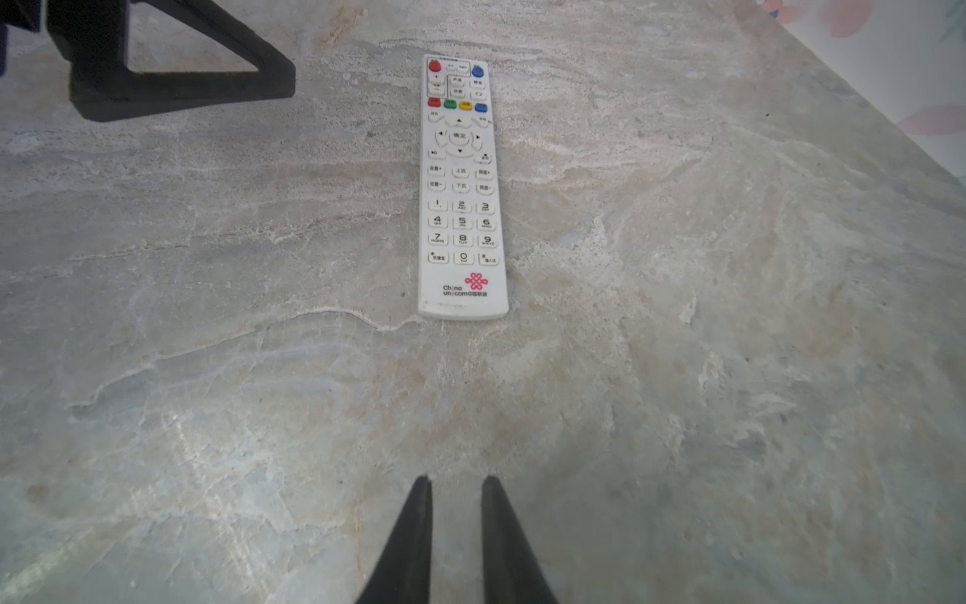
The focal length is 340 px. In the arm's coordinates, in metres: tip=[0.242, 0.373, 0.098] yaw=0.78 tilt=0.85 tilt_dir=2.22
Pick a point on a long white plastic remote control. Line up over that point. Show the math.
Long white plastic remote control: at (461, 231)
Where the gripper would land: (429, 473)
Offset right in the image ~ 0.014 m
Offset up in the image ~ 0.117 m
Image right, in the arm's axes = (cos(yaw), sin(yaw)) = (cos(0.78), sin(0.78)) = (0.711, 0.703)
Image up, in the arm's axes = (-sin(yaw), cos(yaw)) = (-0.703, 0.711)
Move = offset right * image right + offset up * image up = 0.014 * (0.711, 0.703) + 0.117 * (-0.703, 0.711) = (-0.072, 0.093) m
Goal = tip + move = (0.242, 0.373) + (-0.072, 0.093) = (0.170, 0.466) m
Distance to move = sqrt((-0.072)**2 + 0.093**2) = 0.118 m
Already lined up (within 0.02 m)? 0.118 >= 0.02, so no
